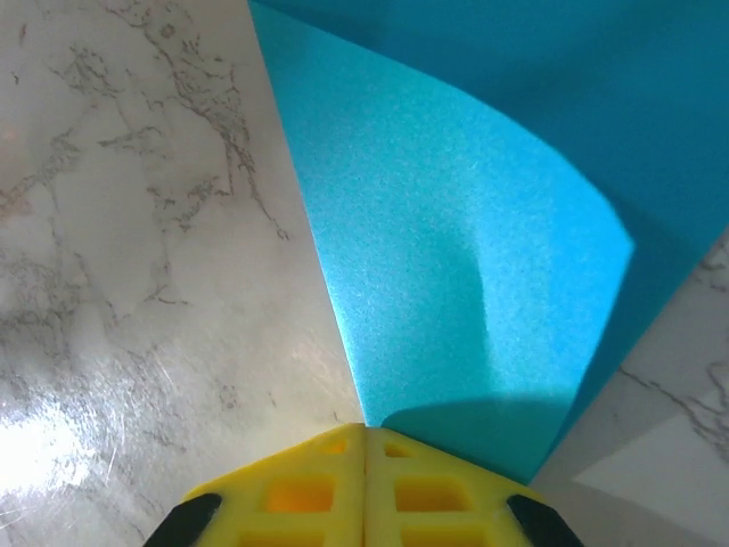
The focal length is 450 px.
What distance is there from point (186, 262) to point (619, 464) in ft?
0.354

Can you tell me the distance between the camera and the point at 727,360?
0.067 meters

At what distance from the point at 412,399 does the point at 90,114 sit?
13.4cm

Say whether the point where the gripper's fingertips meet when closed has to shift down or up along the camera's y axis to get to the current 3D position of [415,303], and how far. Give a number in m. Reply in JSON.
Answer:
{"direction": "up", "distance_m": 0.031}

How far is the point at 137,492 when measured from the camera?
0.436ft

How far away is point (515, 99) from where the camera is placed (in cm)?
7.2

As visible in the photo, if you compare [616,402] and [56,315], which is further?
[56,315]

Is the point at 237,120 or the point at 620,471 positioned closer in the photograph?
the point at 620,471

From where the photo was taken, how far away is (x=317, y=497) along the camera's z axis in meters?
0.072

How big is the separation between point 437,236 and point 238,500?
5.3cm

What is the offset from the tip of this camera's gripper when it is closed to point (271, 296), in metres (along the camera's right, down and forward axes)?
(-0.023, -0.031, 0.014)

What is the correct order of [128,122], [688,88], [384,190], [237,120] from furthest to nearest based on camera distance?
[128,122] → [237,120] → [384,190] → [688,88]

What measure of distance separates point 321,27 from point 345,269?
4.9 cm

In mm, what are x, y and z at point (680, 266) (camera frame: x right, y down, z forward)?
(47, -2, 66)

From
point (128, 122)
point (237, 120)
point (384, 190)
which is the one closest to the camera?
point (384, 190)

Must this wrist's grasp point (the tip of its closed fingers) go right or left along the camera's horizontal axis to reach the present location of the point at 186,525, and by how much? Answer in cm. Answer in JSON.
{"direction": "left", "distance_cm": 2.3}

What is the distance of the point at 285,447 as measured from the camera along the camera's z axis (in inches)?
4.19

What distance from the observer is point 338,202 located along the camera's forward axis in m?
0.091

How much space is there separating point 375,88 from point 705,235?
5.9 centimetres

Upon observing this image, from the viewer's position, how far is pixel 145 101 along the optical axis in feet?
0.422

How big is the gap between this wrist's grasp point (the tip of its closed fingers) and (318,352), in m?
0.023

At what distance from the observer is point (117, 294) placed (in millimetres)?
136

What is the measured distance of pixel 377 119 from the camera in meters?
0.084

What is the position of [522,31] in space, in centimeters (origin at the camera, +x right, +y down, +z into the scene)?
(2.6, -4.1, 7.3)

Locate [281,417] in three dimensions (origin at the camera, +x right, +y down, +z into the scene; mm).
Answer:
(-20, 33, 107)

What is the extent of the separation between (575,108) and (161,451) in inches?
5.20

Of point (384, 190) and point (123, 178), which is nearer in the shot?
point (384, 190)
